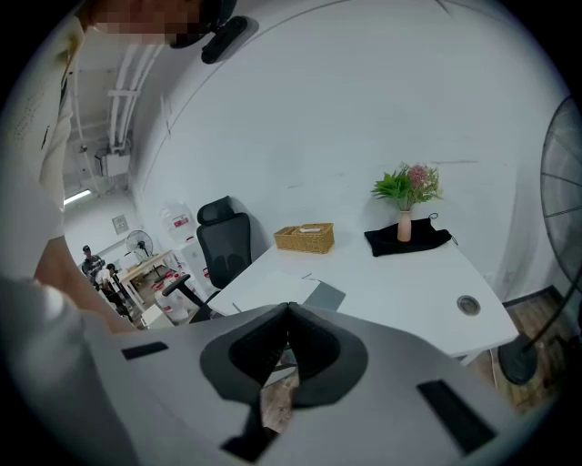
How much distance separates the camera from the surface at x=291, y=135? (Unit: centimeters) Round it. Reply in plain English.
The surface at x=291, y=135 has a depth from the camera of 61 cm.

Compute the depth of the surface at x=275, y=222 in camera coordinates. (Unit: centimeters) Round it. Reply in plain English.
The surface at x=275, y=222 sits 87 cm from the camera.

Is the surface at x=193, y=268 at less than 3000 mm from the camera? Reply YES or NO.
YES.

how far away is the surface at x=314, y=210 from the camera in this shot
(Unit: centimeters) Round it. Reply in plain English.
The surface at x=314, y=210 has a depth from the camera of 73 cm.

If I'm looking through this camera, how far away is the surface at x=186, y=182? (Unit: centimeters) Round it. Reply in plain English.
The z-distance from the camera to the surface at x=186, y=182 is 113 cm.

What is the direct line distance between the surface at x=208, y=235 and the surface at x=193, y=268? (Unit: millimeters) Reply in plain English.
The surface at x=208, y=235 and the surface at x=193, y=268 sit about 583 mm from each other.

